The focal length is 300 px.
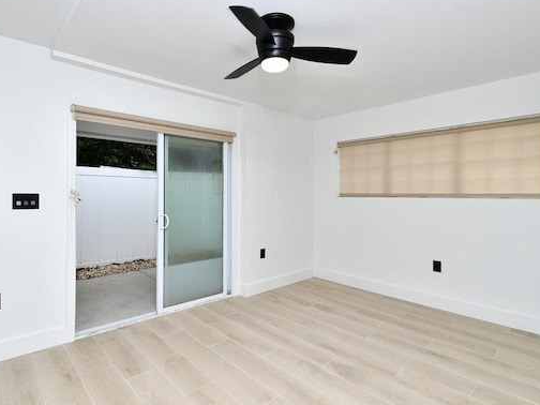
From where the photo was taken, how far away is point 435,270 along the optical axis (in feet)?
12.0

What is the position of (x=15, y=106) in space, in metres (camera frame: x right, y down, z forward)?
(-2.01, -0.76, 2.17)

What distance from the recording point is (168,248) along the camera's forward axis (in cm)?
323

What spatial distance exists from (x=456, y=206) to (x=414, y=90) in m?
1.37

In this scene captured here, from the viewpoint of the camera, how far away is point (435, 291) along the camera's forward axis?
12.0ft

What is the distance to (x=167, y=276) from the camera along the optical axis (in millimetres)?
3235

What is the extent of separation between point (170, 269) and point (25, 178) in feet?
5.38

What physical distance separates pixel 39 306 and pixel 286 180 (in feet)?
10.4

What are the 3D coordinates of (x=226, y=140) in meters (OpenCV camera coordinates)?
(-0.55, -0.76, 3.65)

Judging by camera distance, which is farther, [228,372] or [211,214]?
[211,214]

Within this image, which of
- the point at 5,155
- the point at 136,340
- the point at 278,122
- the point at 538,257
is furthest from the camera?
the point at 278,122

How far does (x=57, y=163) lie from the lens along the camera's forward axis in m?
2.38

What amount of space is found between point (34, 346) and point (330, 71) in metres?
3.50

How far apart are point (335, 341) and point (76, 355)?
2159mm

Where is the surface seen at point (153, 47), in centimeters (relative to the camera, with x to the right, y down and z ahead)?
(-94, -124, 230)

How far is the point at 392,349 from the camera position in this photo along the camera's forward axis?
8.67 feet

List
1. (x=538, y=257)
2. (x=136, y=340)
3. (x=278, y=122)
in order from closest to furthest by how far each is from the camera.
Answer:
(x=136, y=340) → (x=538, y=257) → (x=278, y=122)

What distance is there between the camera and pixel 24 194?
2.23 meters

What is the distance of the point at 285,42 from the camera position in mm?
1951

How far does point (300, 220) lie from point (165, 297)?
2.24 metres

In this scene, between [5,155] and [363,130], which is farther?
[363,130]

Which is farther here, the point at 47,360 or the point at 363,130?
the point at 363,130

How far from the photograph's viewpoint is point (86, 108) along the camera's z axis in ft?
8.13
